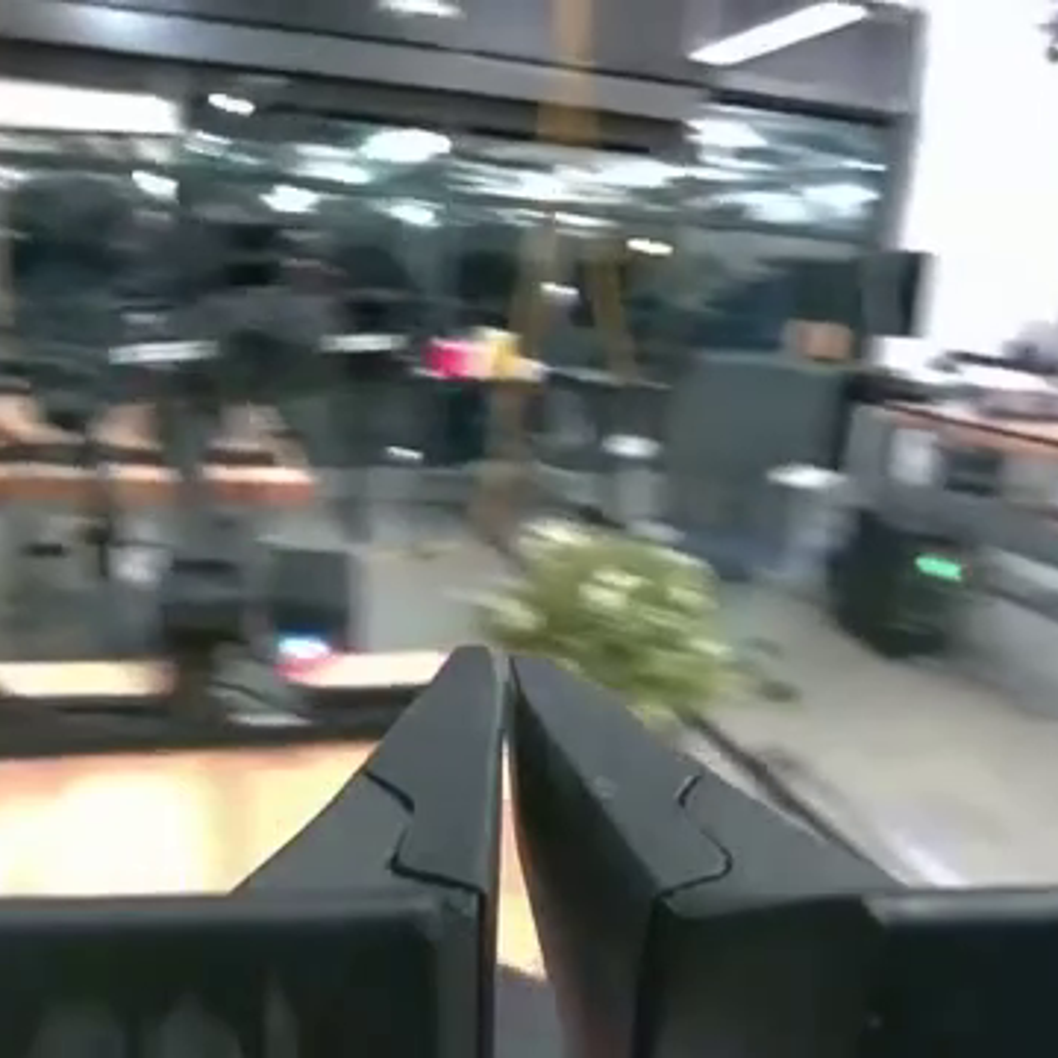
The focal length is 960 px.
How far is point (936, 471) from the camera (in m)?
4.118
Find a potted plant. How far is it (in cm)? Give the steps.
Position in the image: (603, 606)
Edges: (520, 564), (735, 673)
Apparent size = √((735 − 520)² + (673 − 564)²) = 241 px
True size ≈ 16.8 cm
Distance from the camera = focal length × true size ÷ apparent size = 960 × 16.8 ÷ 241 = 66.9 cm
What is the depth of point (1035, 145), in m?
4.501
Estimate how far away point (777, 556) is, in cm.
334.7
